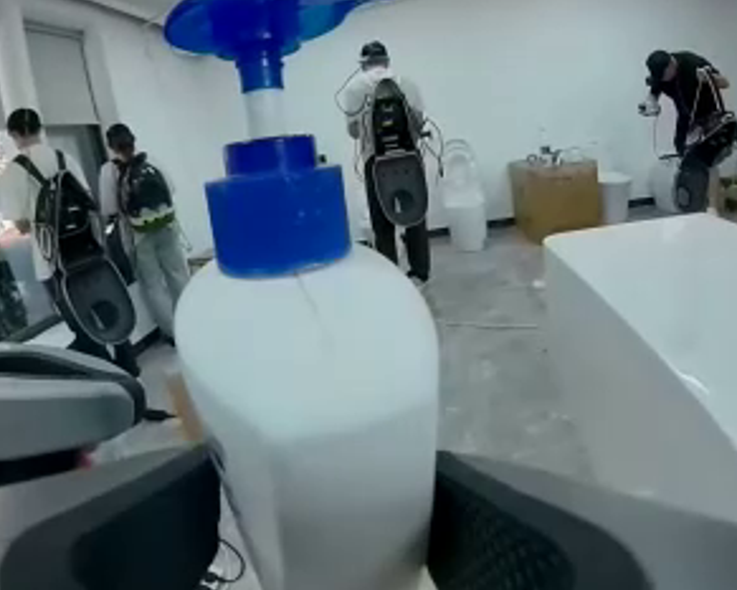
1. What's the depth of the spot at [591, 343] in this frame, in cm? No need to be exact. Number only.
108
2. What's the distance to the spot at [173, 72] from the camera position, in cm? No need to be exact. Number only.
317
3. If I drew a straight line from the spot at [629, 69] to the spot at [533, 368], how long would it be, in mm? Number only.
3577
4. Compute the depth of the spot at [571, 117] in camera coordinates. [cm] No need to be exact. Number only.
346
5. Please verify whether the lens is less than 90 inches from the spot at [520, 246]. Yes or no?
no
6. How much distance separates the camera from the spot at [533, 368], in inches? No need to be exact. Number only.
66
